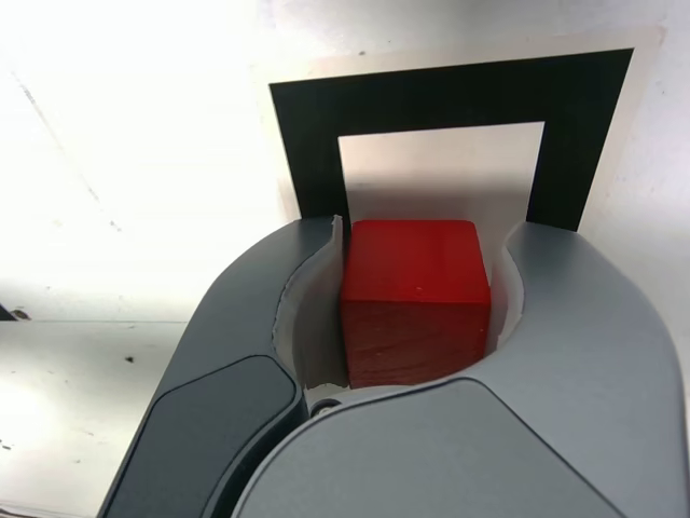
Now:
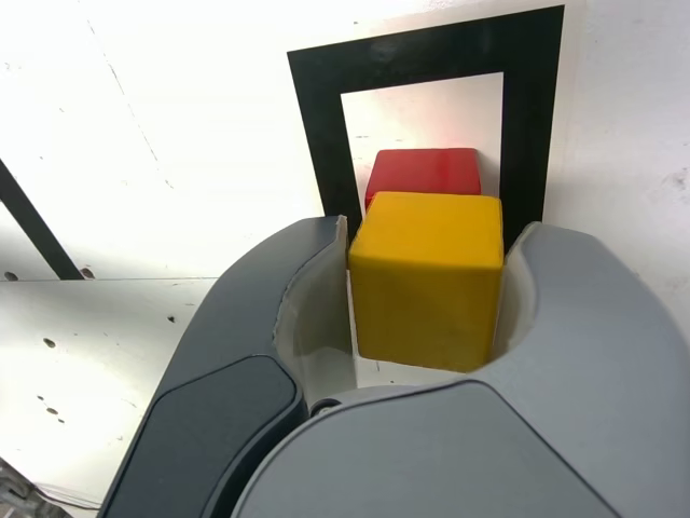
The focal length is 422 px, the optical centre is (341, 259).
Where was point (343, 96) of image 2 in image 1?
[341, 139]
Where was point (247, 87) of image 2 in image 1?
[215, 123]
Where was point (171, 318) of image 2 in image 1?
[130, 359]
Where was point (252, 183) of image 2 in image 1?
[223, 230]
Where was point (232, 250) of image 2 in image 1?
[199, 296]
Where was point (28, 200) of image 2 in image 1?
out of view
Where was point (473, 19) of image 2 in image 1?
[516, 58]
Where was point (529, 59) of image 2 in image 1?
[578, 109]
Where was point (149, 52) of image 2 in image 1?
[77, 73]
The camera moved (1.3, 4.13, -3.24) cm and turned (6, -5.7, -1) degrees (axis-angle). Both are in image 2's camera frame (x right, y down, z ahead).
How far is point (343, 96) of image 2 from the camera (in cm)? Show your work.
In image 1: (341, 139)
Lens distortion: small
Without the rotation = (341, 139) rotated by (-6, 5.7, 1) degrees = (384, 185)
Shift in y = 185 − 96 = 89 px
Pixels from centre = 185 − 259 = -74 px
Depth = (focal length × move down − pixels from centre × move ahead) ÷ shift = (422 × 4.13 − (-74) × (-3.24)) ÷ 89 = (1742.86 − 239.76) ÷ 89 = 1503.1 ÷ 89 = 16.9 cm
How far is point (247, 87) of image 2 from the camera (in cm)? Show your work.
In image 1: (215, 123)
Lens distortion: small
Without the rotation = (215, 123) rotated by (-6, 5.7, 1) degrees = (264, 171)
Shift in y = 171 − 87 = 84 px
Pixels from centre = 171 − 259 = -88 px
Depth = (focal length × move down − pixels from centre × move ahead) ÷ shift = (422 × 4.13 − (-88) × (-3.24)) ÷ 84 = (1742.86 − 285.12) ÷ 84 = 1457.74 ÷ 84 = 17.4 cm
